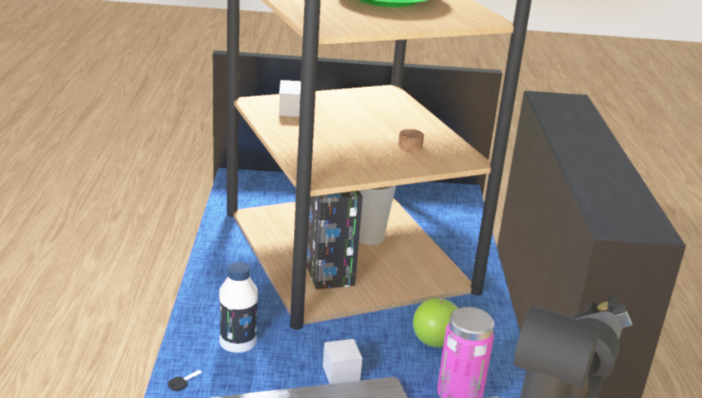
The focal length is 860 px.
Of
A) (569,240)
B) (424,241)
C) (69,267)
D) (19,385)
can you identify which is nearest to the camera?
(424,241)

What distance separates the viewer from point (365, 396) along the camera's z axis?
1151 mm

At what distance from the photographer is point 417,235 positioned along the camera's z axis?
5.079ft

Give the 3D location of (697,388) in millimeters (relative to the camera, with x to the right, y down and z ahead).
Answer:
(935, 511, 2333)

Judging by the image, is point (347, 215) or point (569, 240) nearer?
point (347, 215)

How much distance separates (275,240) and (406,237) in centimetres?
23.3

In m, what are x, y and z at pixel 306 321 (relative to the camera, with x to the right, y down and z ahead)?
(-0.067, 0.184, 1.302)

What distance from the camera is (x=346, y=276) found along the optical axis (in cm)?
137.5

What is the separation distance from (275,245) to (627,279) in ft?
2.721

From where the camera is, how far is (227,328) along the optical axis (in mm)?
1218

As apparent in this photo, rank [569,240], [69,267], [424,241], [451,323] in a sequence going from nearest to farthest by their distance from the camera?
[451,323]
[424,241]
[569,240]
[69,267]

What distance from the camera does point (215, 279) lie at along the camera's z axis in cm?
139.3

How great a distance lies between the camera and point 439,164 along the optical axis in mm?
1301

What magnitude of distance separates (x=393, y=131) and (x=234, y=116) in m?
0.284

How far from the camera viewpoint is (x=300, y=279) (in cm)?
124.9

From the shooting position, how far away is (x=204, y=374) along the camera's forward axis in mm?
1186

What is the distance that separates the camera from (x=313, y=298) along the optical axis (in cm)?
135.1

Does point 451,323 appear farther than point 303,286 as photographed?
No

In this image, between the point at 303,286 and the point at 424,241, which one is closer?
the point at 303,286

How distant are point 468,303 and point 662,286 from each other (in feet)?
2.276

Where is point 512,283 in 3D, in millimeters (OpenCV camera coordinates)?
(483, 255, 2592)

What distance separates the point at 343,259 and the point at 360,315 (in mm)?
91

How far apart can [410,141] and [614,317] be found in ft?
1.342
